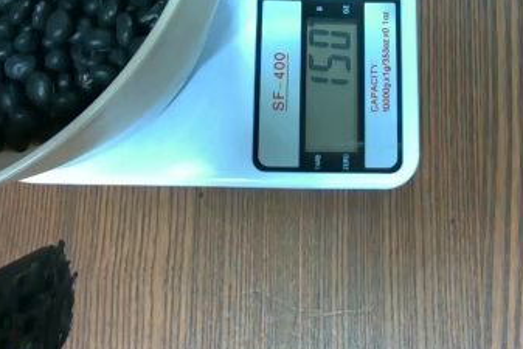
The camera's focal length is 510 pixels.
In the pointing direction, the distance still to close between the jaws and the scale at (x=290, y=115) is 3.8 in.
